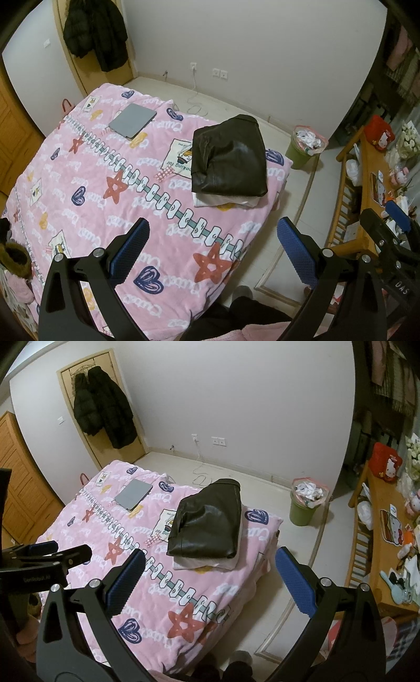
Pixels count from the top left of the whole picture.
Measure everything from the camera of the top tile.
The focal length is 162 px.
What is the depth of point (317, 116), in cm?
116.7
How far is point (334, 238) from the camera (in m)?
0.851
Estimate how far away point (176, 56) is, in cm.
154.7
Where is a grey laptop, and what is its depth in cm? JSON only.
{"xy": [132, 120], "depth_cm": 89.0}
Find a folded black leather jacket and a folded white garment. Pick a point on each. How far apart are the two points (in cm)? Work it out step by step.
Folded black leather jacket: at (229, 156), depth ~ 60.3 cm
Folded white garment: at (226, 201), depth ~ 62.7 cm
Offset across the image ~ 17.4 cm
Depth offset = 62.7 - 60.3 = 2.4 cm
Distance = sqrt(offset across the image**2 + depth offset**2) = sqrt(17.4**2 + 2.4**2) = 17.6 cm
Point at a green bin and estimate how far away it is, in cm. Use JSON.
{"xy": [302, 151], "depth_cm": 103.6}
